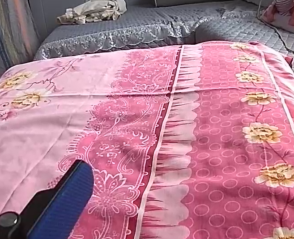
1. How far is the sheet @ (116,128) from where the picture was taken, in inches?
16.4 inches
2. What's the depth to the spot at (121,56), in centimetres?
66.1 centimetres
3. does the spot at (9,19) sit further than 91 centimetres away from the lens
yes
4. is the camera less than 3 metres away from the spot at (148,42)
yes
